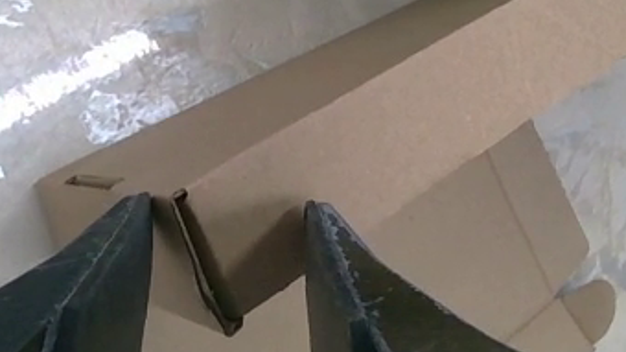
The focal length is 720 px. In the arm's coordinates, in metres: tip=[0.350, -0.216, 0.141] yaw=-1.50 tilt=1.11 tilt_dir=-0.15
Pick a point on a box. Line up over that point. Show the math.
Box: at (394, 124)
Spot straight below the gripper: (226, 212)
Gap right in the image ≈ 0.041 m
Gap up in the image ≈ 0.021 m
Image right, in the arm's axes = (cos(yaw), sin(yaw)) = (cos(-1.50), sin(-1.50)) = (0.071, -0.997)
Image up, in the arm's axes = (-sin(yaw), cos(yaw)) = (0.997, 0.071)
Move = gap right * image right + gap up * image up = 0.041 * (0.071, -0.997) + 0.021 * (0.997, 0.071) = (0.024, -0.039) m
New position = tip + move = (0.350, -0.216) + (0.024, -0.039) = (0.374, -0.255) m
Distance to move = sqrt(0.024^2 + (-0.039)^2) = 0.046 m
Lined up already (within 0.02 m)? 0.046 >= 0.02, so no
